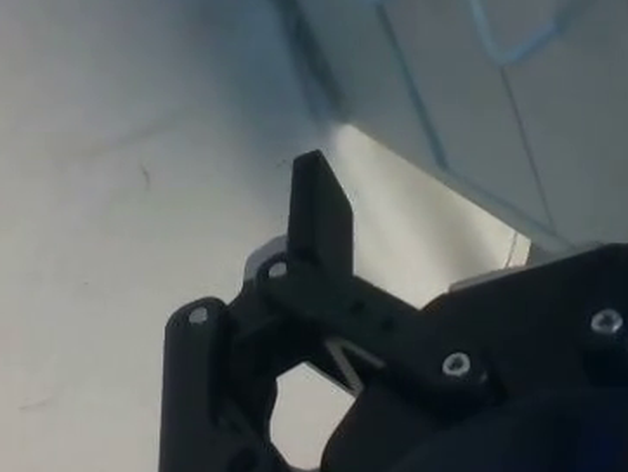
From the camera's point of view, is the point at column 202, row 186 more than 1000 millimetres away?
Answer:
nope
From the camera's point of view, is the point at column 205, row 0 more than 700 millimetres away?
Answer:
nope
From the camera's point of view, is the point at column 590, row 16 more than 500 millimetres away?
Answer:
nope
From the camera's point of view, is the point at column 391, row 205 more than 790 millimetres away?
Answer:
nope
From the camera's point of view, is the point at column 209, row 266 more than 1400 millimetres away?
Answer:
nope
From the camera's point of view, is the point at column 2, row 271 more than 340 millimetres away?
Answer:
yep
